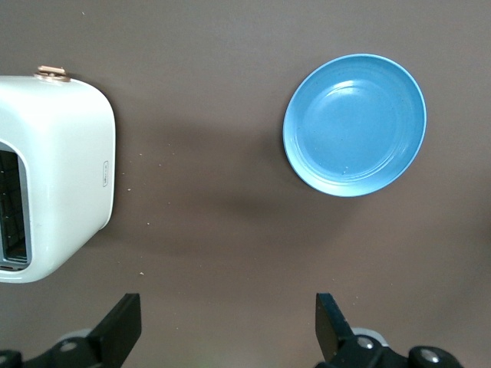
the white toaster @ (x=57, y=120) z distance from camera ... 30.2 centimeters
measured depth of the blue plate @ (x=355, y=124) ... 42.9 centimeters
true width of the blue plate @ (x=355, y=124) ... 19.7 centimeters
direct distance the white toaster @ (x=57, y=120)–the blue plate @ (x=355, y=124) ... 37.4 centimeters
